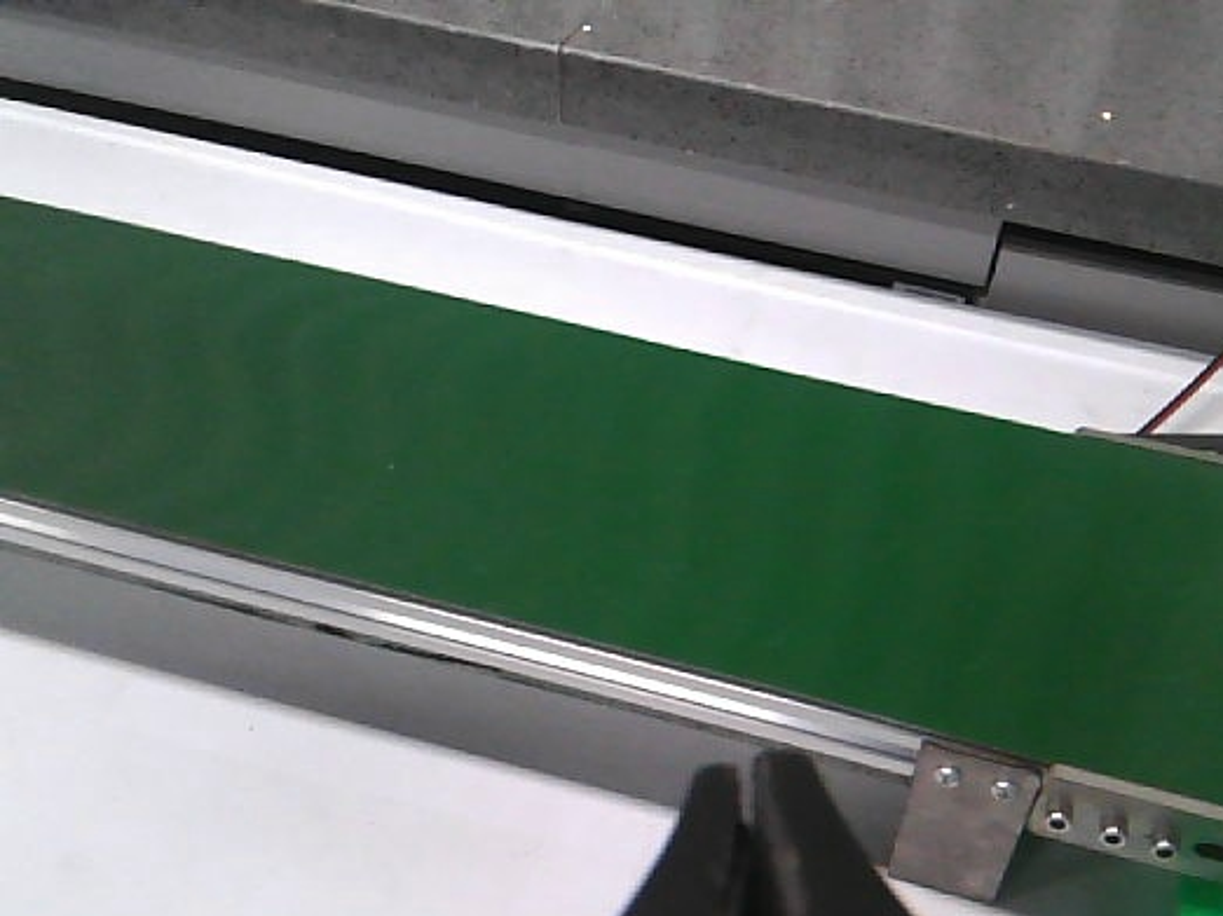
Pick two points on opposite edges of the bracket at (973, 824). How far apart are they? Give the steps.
Real size ~ 3.3 cm
Endpoints: (906, 807), (1019, 837)
Size in pixels = sqrt((1019 - 906)**2 + (837 - 807)**2) = 117 px
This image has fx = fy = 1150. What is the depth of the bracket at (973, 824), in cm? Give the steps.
Distance from the camera = focal length * real size / size in pixels = 1150 * 3.3 / 117 = 32.4 cm
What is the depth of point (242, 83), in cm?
60.8
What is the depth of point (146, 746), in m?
0.371
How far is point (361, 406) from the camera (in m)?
0.390
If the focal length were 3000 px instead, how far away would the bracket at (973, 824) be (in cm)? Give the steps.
Distance from the camera = focal length * real size / size in pixels = 3000 * 3.3 / 117 = 84.6 cm
